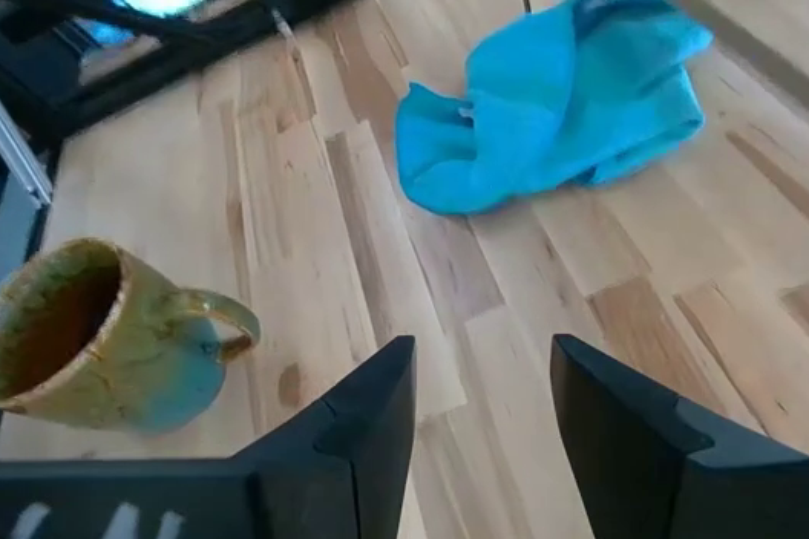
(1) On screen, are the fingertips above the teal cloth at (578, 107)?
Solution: No.
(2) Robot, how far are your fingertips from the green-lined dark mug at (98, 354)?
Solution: About 23.0 cm.
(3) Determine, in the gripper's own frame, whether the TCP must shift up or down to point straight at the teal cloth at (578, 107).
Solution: Up.
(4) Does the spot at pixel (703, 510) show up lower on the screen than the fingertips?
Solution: Yes.
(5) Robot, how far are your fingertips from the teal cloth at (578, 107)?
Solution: About 29.2 cm.
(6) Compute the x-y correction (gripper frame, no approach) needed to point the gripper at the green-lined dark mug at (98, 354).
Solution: 18.3 cm left / 6.9 cm down.
